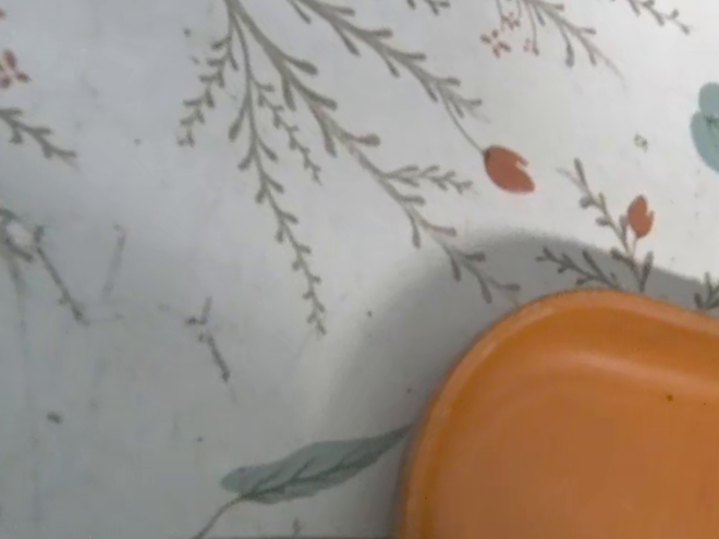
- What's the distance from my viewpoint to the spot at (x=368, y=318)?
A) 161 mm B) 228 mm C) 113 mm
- C) 113 mm
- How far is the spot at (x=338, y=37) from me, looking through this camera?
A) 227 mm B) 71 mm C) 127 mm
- C) 127 mm
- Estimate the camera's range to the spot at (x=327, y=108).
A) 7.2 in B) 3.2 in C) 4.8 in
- C) 4.8 in
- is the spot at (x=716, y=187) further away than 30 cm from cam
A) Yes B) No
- B) No
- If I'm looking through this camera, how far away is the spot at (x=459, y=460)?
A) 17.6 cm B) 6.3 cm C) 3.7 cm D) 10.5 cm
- D) 10.5 cm
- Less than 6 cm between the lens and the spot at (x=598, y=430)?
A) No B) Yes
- A) No
